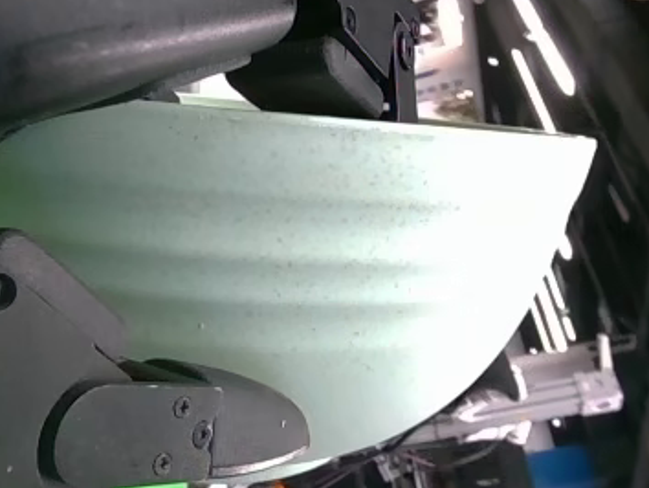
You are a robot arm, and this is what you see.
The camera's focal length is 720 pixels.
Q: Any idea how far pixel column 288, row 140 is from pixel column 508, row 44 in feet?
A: 17.8 ft.
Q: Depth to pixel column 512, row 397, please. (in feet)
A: 6.8 ft.
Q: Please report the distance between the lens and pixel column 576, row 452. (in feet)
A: 19.0 ft.
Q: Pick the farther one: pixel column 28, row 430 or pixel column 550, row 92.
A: Pixel column 550, row 92.
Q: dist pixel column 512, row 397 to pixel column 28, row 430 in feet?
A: 6.9 ft.
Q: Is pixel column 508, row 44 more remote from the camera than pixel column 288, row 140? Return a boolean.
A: True
